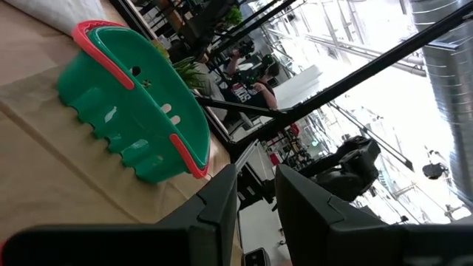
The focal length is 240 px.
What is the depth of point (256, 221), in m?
3.569
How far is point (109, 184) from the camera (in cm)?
28.3
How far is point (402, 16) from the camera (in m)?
2.978
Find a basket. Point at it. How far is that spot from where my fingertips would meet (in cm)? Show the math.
Where the fingertips would meet: at (260, 177), depth: about 11.0 cm
Basket: at (122, 86), depth: about 25.9 cm
Ahead = object depth - fingertip depth = 25.9 - 11.0 = 14.9 cm
Right of the fingertips: about -13.6 cm
Down from the fingertips: about -7.2 cm
Distance = sqrt(ahead^2 + right^2 + down^2) = sqrt(14.9^2 + (-13.6)^2 + (-7.2)^2) = 21.4 cm
